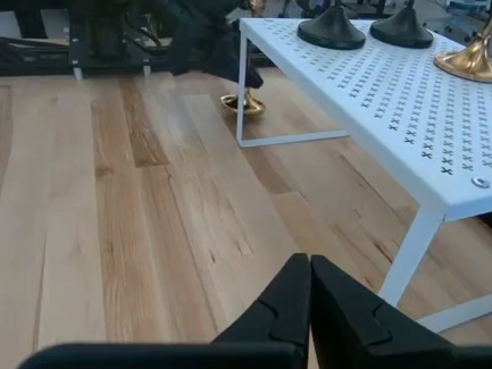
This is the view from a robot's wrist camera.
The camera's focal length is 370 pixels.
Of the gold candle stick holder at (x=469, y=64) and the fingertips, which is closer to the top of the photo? The gold candle stick holder at (x=469, y=64)
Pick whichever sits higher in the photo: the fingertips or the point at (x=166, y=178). The point at (x=166, y=178)
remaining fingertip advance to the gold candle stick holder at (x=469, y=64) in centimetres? Around 25.2 centimeters
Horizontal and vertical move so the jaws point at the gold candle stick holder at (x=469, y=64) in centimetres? 16.0 centimeters right, 5.9 centimeters up
